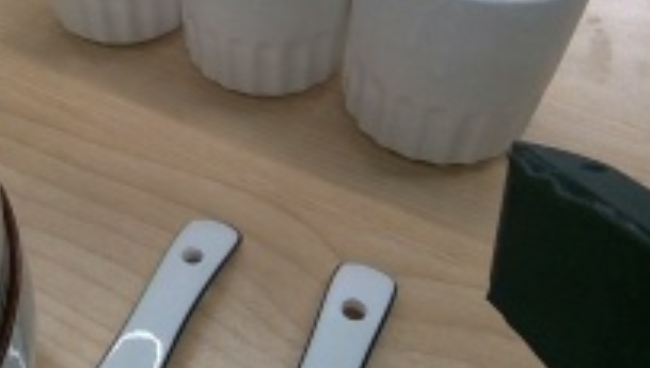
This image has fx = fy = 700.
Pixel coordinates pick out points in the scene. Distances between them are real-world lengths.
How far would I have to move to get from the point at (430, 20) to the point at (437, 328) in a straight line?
~3 inches

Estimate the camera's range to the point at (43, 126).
Roughly 9 inches from the viewpoint.

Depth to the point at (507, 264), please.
Approximately 4 inches.

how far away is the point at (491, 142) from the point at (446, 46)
Looks like 2 inches.

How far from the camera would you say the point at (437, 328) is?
Close to 8 inches.

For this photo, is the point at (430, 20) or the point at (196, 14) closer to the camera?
The nearer one is the point at (430, 20).

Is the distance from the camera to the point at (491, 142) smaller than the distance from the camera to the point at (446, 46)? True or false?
False.

